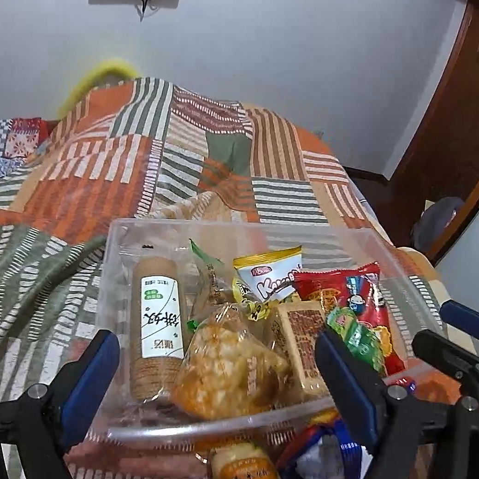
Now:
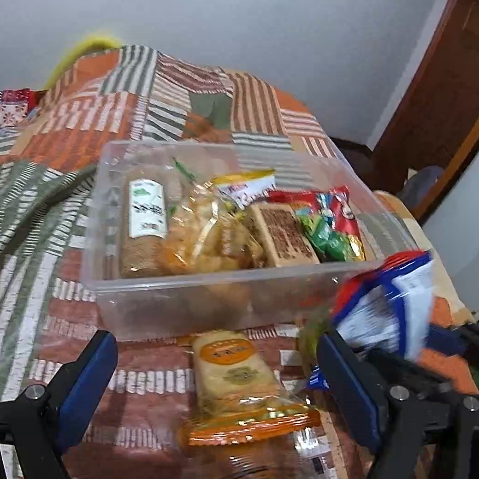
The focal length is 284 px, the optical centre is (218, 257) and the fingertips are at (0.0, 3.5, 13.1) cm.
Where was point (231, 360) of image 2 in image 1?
out of view
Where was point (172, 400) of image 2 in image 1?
out of view
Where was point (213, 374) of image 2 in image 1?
out of view
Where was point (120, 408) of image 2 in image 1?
out of view
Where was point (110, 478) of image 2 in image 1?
out of view
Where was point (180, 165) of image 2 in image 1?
[197, 248]
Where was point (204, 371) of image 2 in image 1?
out of view
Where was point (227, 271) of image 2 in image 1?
[251, 414]
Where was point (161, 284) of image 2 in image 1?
[178, 432]
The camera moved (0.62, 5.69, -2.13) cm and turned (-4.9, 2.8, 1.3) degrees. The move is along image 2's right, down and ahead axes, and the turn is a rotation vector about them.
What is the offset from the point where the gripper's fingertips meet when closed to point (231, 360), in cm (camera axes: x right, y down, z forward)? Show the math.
Match in image 1: out of view, so can't triangulate
Depth by eye ~ 14.0 cm
Right of the camera ~ 0.7 cm
Down from the camera ~ 5.3 cm
From the fingertips = (right, down, depth) - fingertips = (0.7, 5.3, 14.0) - (0.0, 3.5, 13.1) = (0.7, 1.8, 0.9) cm
If I closed now, would that point be between the fingertips? no
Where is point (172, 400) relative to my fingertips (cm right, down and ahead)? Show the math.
Match in image 1: out of view, so can't triangulate
Depth by eye ~ 15.8 cm
Right of the camera ~ -2.9 cm
Down from the camera ~ 8.8 cm
From the fingertips = (right, down, depth) - fingertips = (-2.9, 8.8, 15.8) - (0.0, 3.5, 13.1) = (-2.9, 5.3, 2.7) cm
If I closed now, would that point be between the fingertips? no
